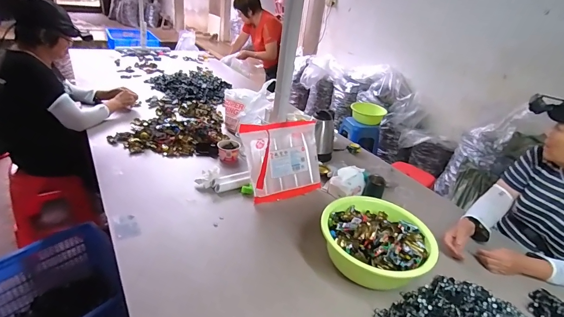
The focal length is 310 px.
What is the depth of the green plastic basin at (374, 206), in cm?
92.9
